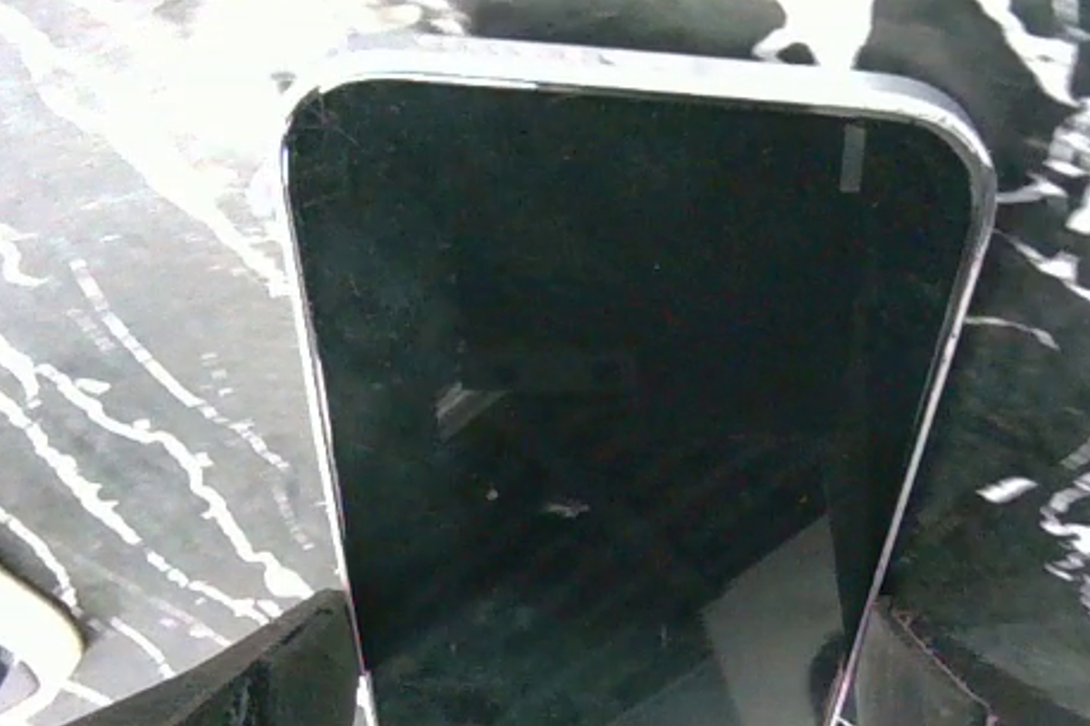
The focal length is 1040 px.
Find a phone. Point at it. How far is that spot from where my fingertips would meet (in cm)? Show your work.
Where the fingertips would meet: pixel (608, 616), depth ≈ 14.9 cm
Phone: pixel (636, 251), depth ≈ 10.5 cm
Ahead = object depth − fingertip depth = 10.5 − 14.9 = -4.4 cm
Right of the fingertips ≈ 0.5 cm
Down from the fingertips ≈ -4.2 cm
Distance = √(ahead² + right² + down²) = √((-4.4)² + 0.5² + (-4.2)²) = 6.1 cm
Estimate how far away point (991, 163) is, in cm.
10.4
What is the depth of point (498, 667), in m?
0.149
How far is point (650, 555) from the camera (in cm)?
13.3
